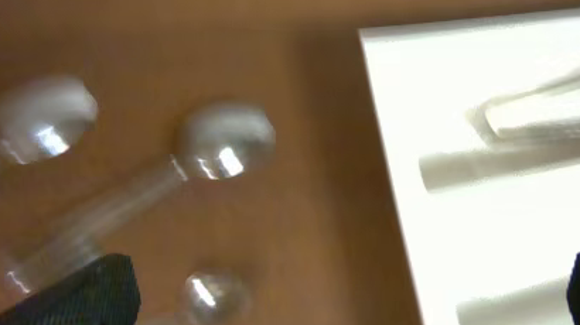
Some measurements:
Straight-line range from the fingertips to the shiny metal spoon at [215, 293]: 0.23 meters.
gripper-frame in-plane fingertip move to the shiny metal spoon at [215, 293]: Left by 0.09 meters, down by 0.16 meters.
